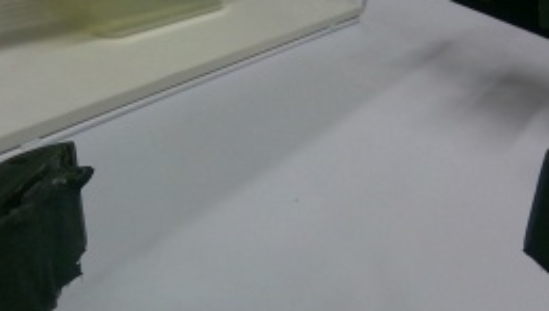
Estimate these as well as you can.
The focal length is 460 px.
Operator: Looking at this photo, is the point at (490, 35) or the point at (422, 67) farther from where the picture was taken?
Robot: The point at (490, 35).
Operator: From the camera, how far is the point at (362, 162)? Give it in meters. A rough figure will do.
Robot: 0.27 metres.
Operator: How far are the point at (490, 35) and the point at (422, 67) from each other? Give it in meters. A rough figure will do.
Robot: 0.16 metres.
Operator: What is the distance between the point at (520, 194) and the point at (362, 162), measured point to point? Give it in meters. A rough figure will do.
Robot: 0.10 metres.
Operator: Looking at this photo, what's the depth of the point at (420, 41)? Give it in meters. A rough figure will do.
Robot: 0.45 metres.
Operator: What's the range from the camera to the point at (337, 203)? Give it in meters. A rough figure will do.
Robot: 0.24 metres.
